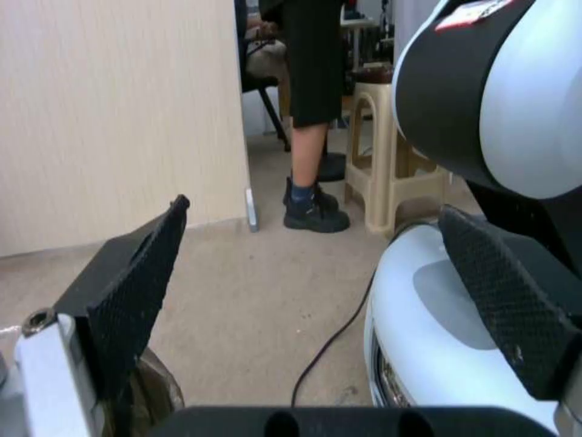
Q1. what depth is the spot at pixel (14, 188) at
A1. 112.8 cm

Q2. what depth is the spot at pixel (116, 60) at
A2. 108.2 cm

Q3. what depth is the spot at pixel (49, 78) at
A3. 105.8 cm

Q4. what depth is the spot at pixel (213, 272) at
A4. 100.2 cm

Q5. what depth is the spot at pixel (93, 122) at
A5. 111.9 cm

